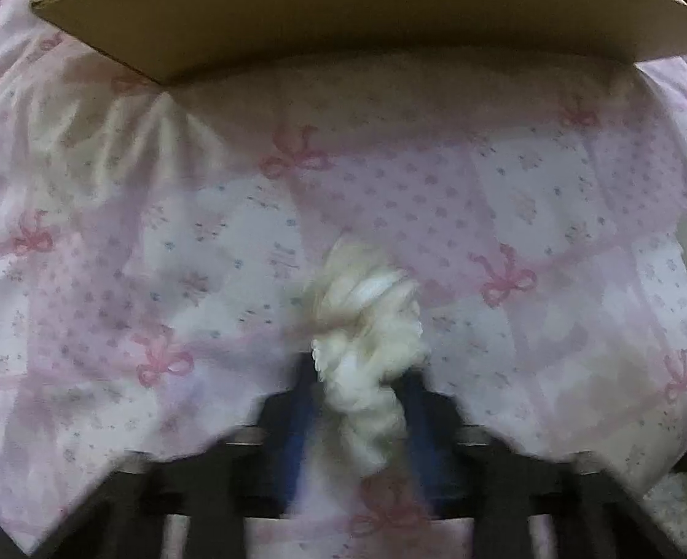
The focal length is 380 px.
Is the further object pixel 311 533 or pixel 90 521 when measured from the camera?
pixel 311 533

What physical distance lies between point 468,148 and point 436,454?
0.369ft

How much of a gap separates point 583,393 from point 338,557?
10.5 centimetres

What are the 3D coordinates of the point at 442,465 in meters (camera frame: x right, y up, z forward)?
(0.021, -0.041, 0.074)

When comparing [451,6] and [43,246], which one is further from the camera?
[43,246]

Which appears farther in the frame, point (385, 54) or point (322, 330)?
point (385, 54)

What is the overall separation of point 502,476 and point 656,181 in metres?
0.167

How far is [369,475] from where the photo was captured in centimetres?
11.2

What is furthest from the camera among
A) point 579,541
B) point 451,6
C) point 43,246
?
point 43,246

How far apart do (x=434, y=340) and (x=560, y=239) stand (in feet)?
0.219

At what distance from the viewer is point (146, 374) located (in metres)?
0.122

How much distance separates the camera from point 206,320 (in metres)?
0.126

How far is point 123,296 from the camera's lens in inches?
4.91

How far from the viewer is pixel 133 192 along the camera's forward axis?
12.6 centimetres

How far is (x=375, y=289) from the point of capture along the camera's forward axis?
114 millimetres

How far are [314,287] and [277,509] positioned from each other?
74 mm

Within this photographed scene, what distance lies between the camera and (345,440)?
0.115 m

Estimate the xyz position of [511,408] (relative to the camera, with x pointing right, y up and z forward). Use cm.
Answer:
(5.9, -4.6, 12.0)

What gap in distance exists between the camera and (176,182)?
129 mm

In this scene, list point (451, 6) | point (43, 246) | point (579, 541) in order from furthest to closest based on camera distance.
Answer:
point (43, 246) → point (451, 6) → point (579, 541)

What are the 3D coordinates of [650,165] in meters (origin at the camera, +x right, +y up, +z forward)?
(0.153, 0.056, 0.137)

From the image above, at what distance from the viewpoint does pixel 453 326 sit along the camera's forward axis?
5.06 inches

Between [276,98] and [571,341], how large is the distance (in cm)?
14.9
